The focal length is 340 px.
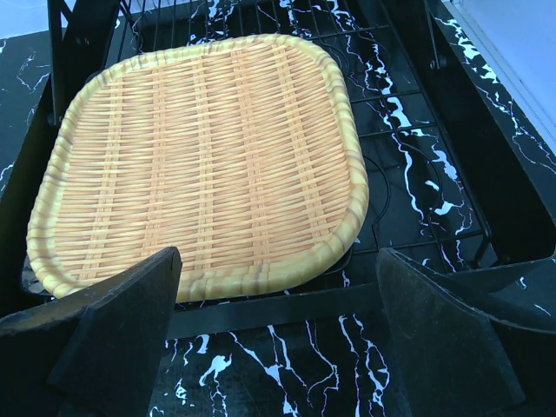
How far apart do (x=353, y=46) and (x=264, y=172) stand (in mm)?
213

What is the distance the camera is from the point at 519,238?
0.182 meters

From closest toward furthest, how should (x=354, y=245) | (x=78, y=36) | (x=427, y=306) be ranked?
(x=427, y=306) < (x=354, y=245) < (x=78, y=36)

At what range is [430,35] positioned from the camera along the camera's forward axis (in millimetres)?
243

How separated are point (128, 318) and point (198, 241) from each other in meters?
0.094

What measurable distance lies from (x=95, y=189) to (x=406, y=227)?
21.1 centimetres

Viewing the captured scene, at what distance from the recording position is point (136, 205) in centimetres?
21.1

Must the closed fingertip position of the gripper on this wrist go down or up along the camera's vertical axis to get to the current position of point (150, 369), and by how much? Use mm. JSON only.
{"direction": "down", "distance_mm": 34}

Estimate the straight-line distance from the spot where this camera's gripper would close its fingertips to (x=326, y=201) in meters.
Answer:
0.055

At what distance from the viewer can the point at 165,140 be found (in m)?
0.237

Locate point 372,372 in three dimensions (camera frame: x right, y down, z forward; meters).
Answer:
(0.053, 0.093, 0.197)

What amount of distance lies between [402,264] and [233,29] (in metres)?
0.358

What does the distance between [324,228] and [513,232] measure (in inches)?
4.20

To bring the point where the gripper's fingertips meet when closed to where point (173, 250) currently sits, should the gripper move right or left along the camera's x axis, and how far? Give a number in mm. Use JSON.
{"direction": "left", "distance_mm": 43}

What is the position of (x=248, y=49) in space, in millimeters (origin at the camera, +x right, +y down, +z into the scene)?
(-25, -124, 257)

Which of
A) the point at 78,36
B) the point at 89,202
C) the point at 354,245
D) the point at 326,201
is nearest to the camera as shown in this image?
the point at 326,201

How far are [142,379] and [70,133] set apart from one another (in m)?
0.194

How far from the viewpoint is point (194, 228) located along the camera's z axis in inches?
7.76

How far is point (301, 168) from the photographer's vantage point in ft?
0.679

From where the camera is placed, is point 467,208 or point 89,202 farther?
point 467,208

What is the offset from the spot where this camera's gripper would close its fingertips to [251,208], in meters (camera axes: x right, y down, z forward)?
(-0.016, -0.022, 0.051)

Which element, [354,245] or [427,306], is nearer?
[427,306]

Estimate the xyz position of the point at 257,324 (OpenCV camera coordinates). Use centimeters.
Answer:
(-1.4, 6.4, 19.4)

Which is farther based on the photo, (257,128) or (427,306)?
(257,128)

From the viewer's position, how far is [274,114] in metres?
0.233

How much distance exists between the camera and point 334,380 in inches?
7.76

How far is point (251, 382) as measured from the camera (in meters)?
0.201
